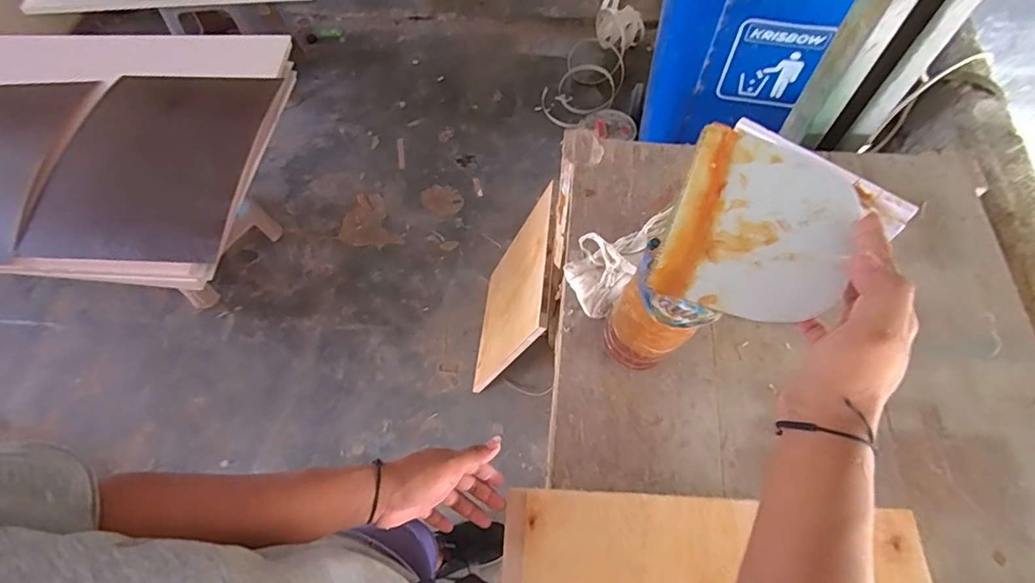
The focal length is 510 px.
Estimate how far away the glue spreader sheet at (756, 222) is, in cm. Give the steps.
Endpoints: (669, 228), (848, 283)
Actual size ≈ 13.2 cm
Size in pixels = √((848 − 669)² + (283 − 228)²) = 187 px
Distance = focal length × actual size / size in pixels = 510 × 13.2 / 187 = 36.0 cm
